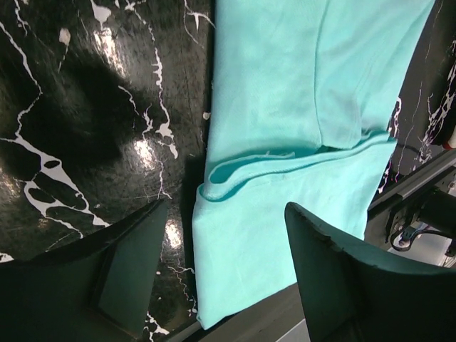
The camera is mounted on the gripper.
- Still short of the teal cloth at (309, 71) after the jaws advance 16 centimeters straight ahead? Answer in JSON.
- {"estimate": false}
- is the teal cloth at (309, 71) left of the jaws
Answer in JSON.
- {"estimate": false}
